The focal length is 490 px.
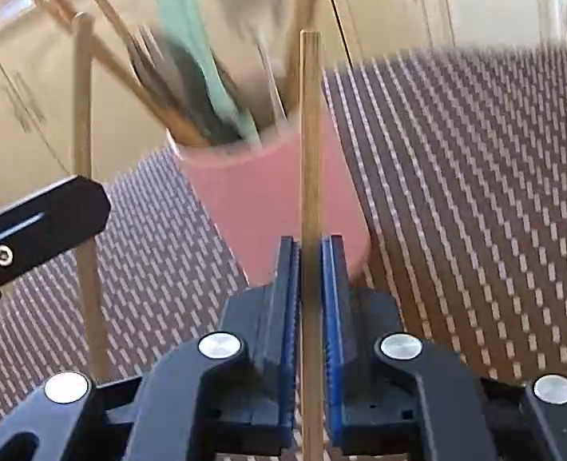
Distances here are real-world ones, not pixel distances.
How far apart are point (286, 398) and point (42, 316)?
33.0 cm

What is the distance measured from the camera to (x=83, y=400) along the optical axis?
0.234ft

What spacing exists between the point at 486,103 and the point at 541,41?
49.3 centimetres

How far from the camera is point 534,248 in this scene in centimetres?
25.4

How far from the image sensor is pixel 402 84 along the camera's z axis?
0.41m

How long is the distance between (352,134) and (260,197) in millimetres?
171

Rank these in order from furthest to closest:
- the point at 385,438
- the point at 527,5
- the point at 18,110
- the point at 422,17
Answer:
1. the point at 18,110
2. the point at 422,17
3. the point at 527,5
4. the point at 385,438

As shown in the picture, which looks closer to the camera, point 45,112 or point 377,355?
point 377,355

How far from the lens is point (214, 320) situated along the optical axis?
30.0 cm

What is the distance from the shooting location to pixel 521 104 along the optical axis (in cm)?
33.6

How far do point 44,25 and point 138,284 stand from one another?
36.69 inches

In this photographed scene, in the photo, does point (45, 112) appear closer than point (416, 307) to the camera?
No

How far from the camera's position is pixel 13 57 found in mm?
986

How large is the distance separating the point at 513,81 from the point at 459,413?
1.186 feet

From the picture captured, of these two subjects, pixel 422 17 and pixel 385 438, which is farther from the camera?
pixel 422 17

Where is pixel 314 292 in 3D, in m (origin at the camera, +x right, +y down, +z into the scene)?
(0.007, 0.015, 0.121)

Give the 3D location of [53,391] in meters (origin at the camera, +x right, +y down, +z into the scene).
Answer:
(-0.038, 0.028, 0.072)

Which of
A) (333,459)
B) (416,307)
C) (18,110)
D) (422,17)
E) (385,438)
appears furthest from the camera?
(18,110)

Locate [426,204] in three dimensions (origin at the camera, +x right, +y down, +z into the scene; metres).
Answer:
(0.091, -0.015, 0.306)

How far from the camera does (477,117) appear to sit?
344mm

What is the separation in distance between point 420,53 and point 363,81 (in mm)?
65

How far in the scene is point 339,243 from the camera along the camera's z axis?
0.12 meters

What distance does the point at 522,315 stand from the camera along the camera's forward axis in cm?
23.2
